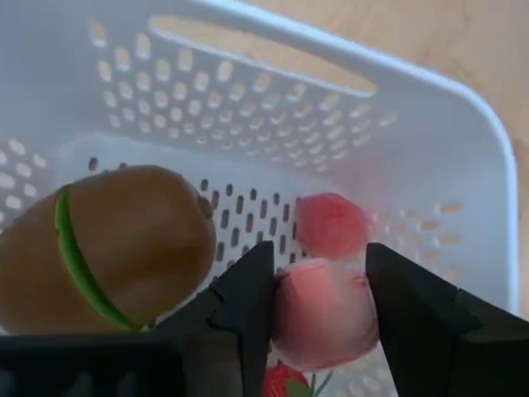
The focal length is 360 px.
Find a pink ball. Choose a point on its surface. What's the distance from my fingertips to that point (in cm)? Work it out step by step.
Where the fingertips would meet: pixel (326, 262), depth ~ 11.0 cm
Pink ball: pixel (326, 329), depth ~ 8.4 cm
Ahead = object depth - fingertip depth = 8.4 - 11.0 = -2.6 cm
Right of the fingertips ~ -0.2 cm
Down from the fingertips ~ 1.1 cm
Distance = sqrt(ahead**2 + right**2 + down**2) = sqrt((-2.6)**2 + (-0.2)**2 + 1.1**2) = 2.8 cm
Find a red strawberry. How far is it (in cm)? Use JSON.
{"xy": [275, 378], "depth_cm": 13.8}
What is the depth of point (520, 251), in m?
0.216
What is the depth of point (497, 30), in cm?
23.8
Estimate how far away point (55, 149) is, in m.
0.134
